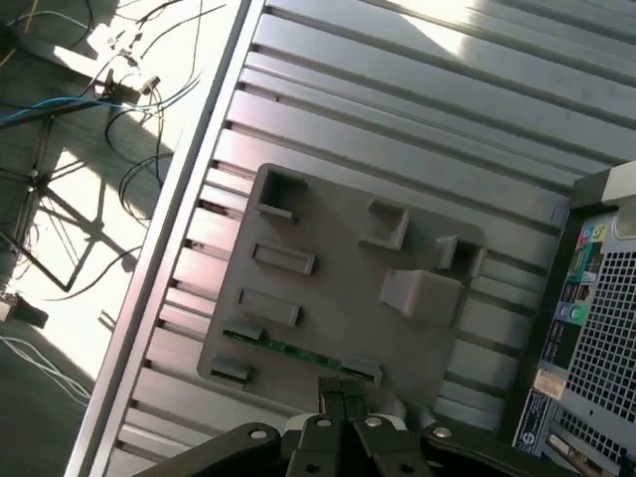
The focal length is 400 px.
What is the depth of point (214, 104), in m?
0.380
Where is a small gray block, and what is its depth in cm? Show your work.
Position in the image: (422, 295)
Edges: (413, 321), (427, 272)
Apparent size = sqrt((427 - 413)**2 + (321 - 272)**2) = 51 px
Physical size ~ 2.9 cm
Distance = focal length * physical size / apparent size = 400 * 2.9 / 51 = 22.7 cm
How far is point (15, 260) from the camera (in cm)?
122.1
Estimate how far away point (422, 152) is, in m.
0.368
